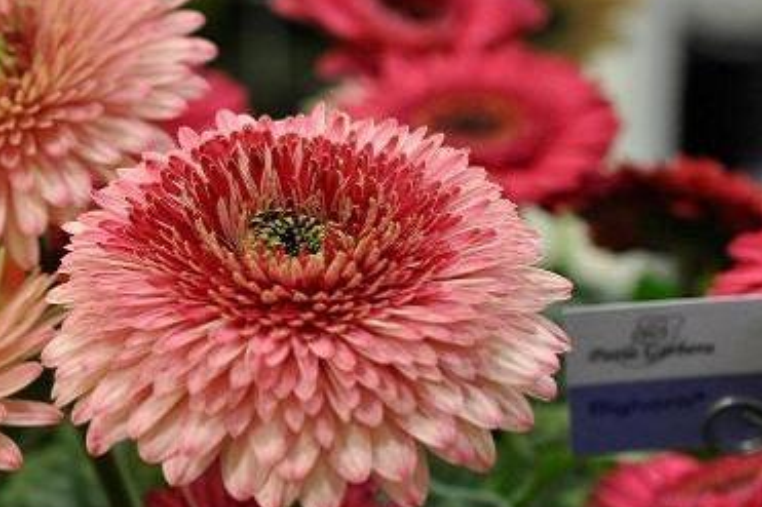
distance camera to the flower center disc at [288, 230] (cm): 56.4
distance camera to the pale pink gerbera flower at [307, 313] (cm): 54.3
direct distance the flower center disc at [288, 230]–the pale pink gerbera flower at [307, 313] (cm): 2.7
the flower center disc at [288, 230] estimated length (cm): 1.6
